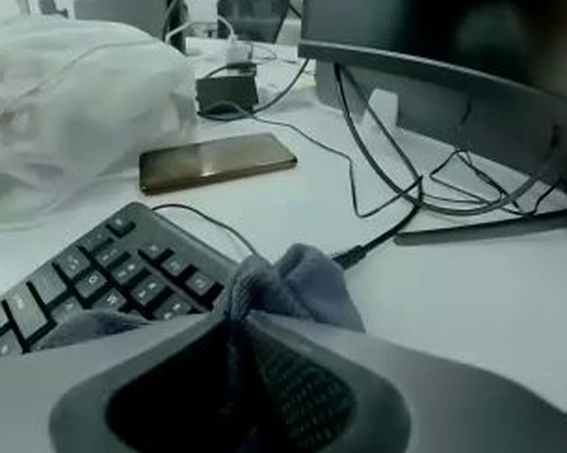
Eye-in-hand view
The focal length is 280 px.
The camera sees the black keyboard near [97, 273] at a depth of 0.14 metres.
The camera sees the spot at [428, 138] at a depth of 0.32 metres.
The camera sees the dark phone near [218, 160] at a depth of 0.27 metres.
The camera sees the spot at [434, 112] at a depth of 0.30 metres.
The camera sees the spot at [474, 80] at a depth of 0.16 metres.
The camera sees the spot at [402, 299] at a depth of 0.17 metres.
